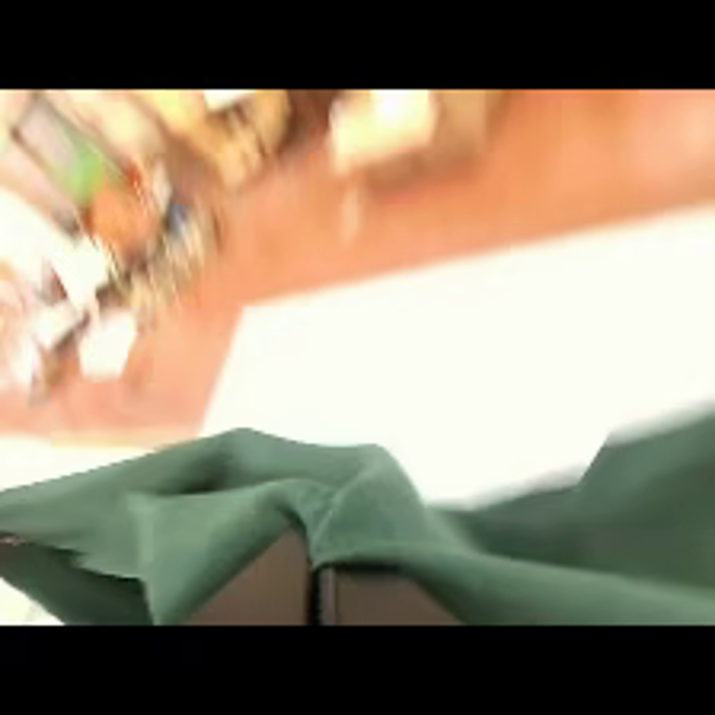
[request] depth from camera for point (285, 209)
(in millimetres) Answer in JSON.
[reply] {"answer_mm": 1090}
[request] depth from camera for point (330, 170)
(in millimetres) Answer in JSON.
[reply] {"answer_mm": 1052}
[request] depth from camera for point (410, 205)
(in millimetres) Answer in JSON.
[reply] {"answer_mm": 886}
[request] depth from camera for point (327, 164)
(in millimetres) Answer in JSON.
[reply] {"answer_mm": 1065}
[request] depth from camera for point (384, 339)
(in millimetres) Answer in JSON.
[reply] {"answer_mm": 799}
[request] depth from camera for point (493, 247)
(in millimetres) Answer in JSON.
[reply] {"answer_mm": 756}
